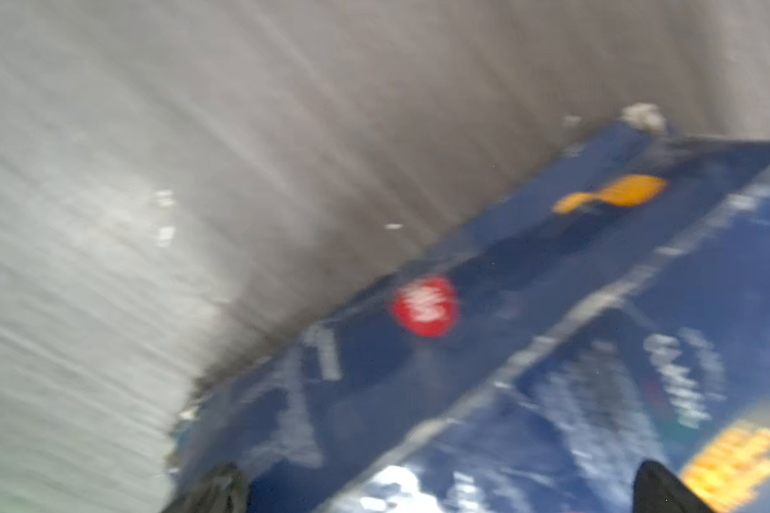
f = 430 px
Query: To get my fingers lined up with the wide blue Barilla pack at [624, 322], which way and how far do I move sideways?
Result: About 4.5 centimeters right, I think.
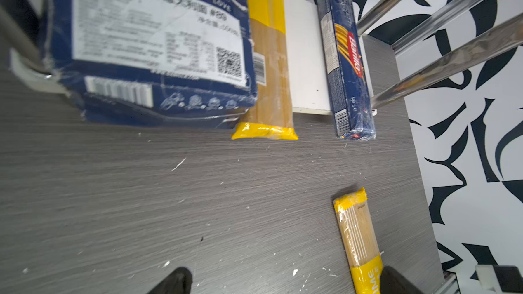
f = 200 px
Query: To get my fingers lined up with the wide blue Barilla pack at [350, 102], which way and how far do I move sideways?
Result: About 11.5 centimeters right, I think.
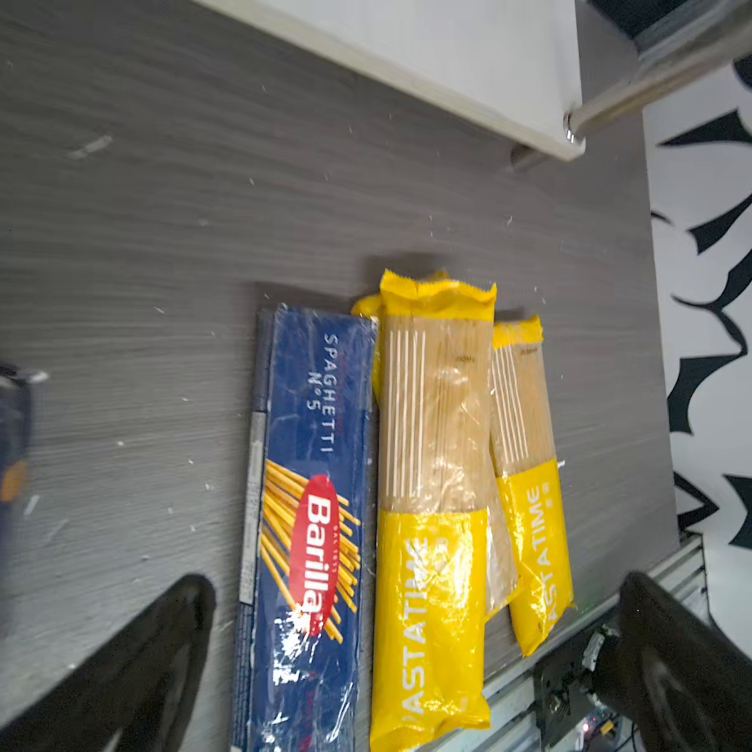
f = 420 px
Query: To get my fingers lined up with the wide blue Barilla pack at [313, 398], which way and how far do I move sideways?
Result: About 5.5 centimeters left, I think.
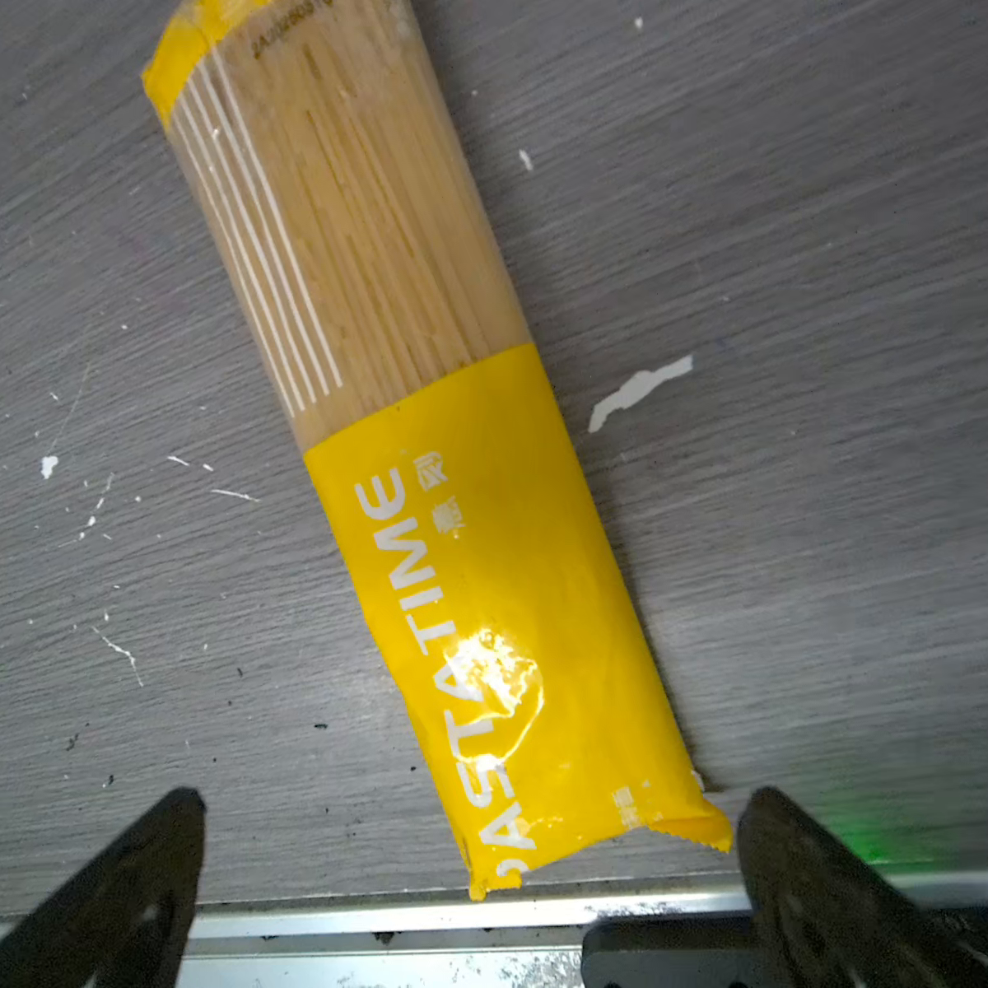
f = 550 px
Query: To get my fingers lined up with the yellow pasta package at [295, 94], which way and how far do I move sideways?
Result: About 5.2 centimeters left, I think.
